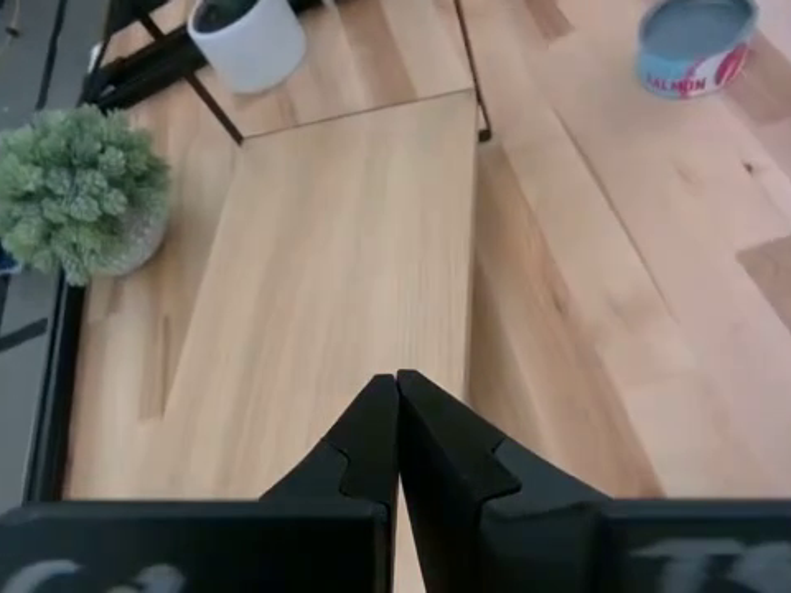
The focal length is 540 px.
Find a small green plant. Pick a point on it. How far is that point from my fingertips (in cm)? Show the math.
Where the fingertips would meet: pixel (392, 396), depth: about 11.0 cm
Small green plant: pixel (71, 175), depth: about 40.0 cm
Forward = object depth - fingertip depth = 40.0 - 11.0 = 29.0 cm
Right of the fingertips: about -21.5 cm
Down from the fingertips: about -11.5 cm
Straight-line distance = sqrt(forward^2 + right^2 + down^2) = sqrt(29.0^2 + (-21.5)^2 + (-11.5)^2) = 37.9 cm
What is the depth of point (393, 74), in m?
0.473
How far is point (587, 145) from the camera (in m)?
0.363
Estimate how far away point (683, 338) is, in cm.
28.6
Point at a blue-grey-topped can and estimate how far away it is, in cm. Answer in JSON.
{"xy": [694, 32], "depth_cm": 33.5}
